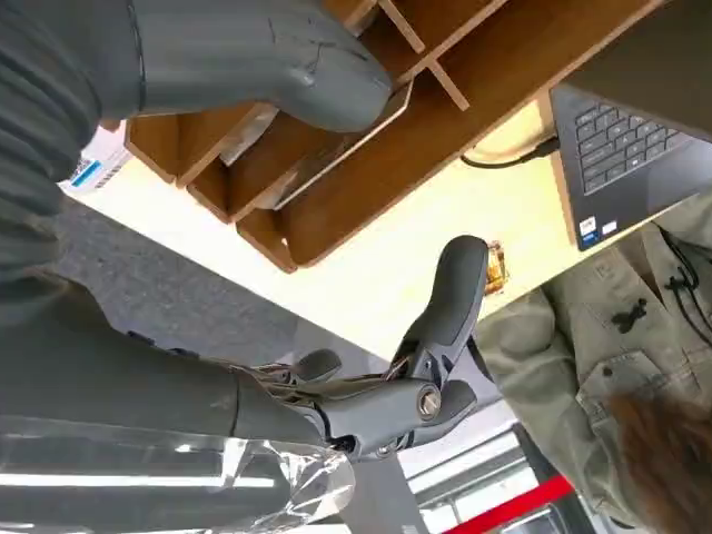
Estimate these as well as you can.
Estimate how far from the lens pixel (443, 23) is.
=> 16.8 centimetres
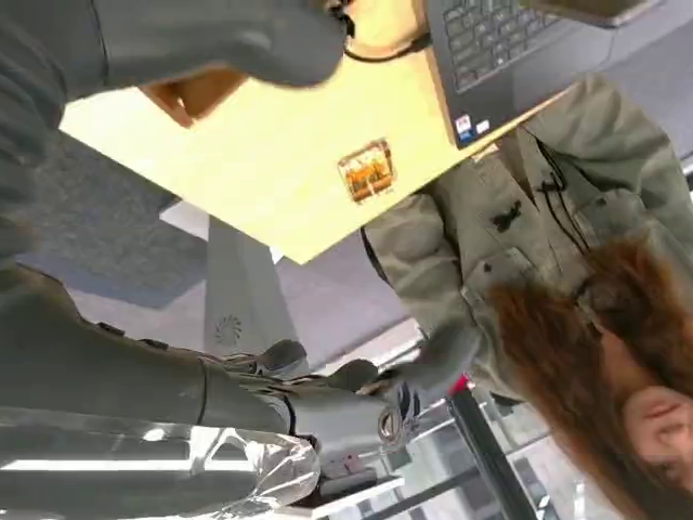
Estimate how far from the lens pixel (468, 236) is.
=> 85.2 centimetres
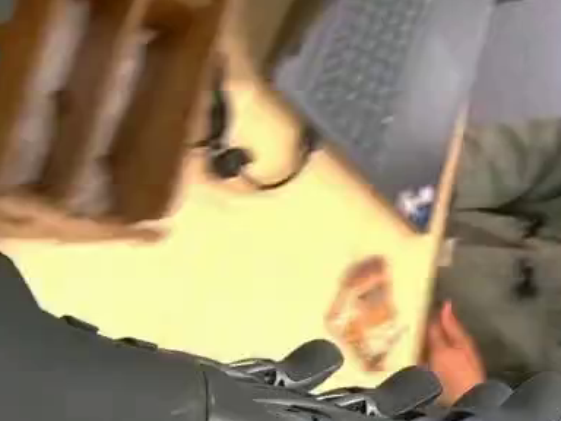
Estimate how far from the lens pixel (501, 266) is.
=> 83.6 centimetres
